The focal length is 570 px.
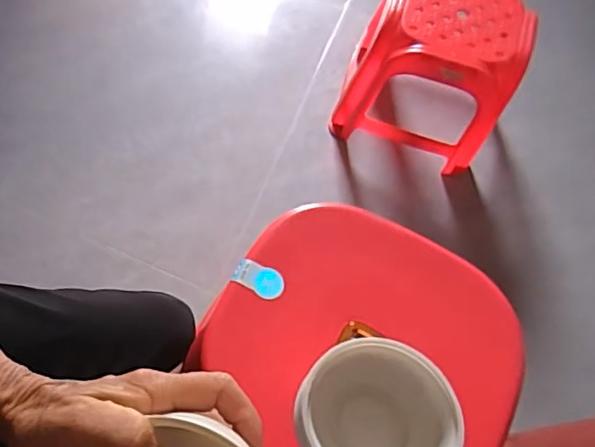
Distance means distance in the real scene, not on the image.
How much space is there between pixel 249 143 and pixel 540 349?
25.16 inches

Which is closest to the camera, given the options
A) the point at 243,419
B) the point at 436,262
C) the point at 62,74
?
the point at 243,419

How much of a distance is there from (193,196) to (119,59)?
39.3 cm

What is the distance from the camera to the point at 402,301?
0.61 m

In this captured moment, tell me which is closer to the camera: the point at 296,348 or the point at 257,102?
the point at 296,348

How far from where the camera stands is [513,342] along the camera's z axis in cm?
60.2

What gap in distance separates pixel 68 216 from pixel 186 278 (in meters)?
0.26

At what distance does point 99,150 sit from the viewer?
1.11 meters

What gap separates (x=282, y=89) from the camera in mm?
1261

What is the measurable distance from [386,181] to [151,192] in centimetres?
49.3

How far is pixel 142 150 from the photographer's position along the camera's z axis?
45.05 inches

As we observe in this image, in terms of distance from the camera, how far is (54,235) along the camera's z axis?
102.0cm

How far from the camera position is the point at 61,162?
107.8 centimetres

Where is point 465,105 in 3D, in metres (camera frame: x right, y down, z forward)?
(0.350, -0.258, 1.350)

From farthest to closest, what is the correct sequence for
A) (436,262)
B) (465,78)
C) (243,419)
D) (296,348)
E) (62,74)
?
(62,74), (465,78), (436,262), (296,348), (243,419)

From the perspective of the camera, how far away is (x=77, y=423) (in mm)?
243

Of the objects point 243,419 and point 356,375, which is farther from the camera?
point 356,375

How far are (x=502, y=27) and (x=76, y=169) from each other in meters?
0.83

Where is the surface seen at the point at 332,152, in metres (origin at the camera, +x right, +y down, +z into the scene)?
(0.063, -0.148, 1.221)

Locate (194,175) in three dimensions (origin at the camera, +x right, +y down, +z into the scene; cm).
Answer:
(-21.4, -9.9, 115.0)

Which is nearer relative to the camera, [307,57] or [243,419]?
[243,419]

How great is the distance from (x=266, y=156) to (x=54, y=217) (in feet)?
1.48

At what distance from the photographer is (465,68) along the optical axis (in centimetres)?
106.0
